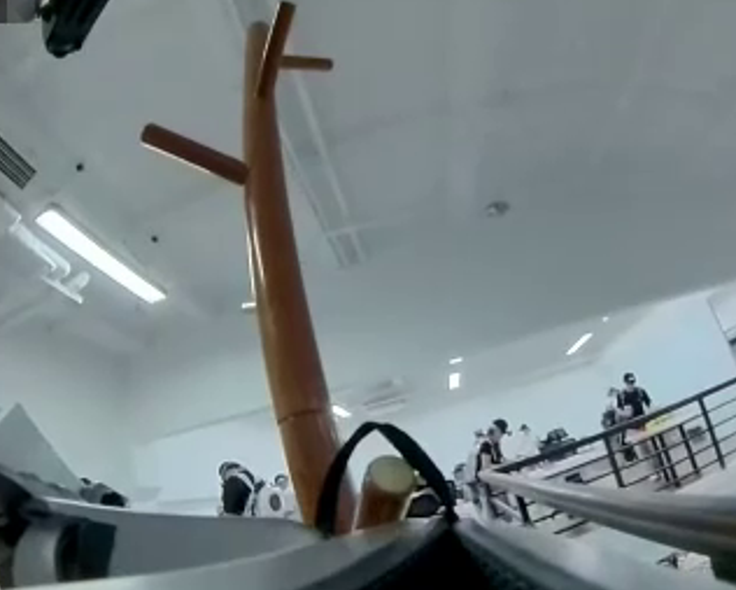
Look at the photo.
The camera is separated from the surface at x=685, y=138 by 94.9 in.
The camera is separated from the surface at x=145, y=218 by 105.1 in.
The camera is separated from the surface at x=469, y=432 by 139.2 in.
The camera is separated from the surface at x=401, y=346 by 136.9 in.
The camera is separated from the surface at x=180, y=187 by 99.8 in.
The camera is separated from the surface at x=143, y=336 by 152.1 in.
